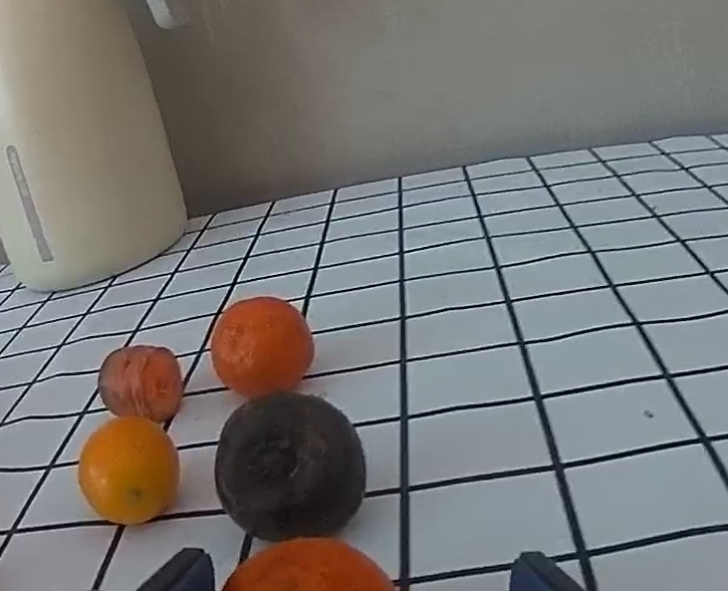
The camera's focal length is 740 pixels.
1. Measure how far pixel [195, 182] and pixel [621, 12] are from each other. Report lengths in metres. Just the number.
0.355
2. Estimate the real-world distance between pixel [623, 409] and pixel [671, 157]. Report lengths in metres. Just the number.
0.306
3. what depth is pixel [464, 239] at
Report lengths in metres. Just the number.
0.405
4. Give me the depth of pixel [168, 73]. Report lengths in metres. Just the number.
0.552
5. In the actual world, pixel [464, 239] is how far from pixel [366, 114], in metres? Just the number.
0.194
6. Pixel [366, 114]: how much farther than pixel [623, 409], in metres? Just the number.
0.324
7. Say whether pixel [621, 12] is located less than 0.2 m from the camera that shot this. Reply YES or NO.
NO
